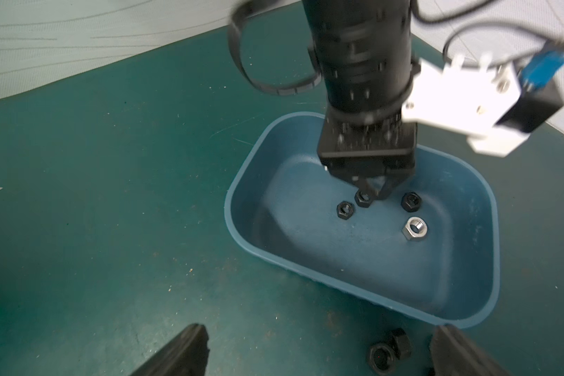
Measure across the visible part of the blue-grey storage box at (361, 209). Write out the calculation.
True size ~ 25.1 cm
Opposite edges: (242, 164), (499, 262)
Size in pixels = sqrt((499 - 242)**2 + (262 - 164)**2) = 275 px
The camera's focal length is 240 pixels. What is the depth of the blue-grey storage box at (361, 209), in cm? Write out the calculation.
Distance from the camera = focal length * true size / size in pixels = 240 * 25.1 / 275 = 21.9 cm
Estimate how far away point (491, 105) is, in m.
0.152
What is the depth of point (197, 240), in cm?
26.4
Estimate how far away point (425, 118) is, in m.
0.159
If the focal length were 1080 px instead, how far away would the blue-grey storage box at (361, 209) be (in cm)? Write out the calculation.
Distance from the camera = focal length * true size / size in pixels = 1080 * 25.1 / 275 = 98.6 cm
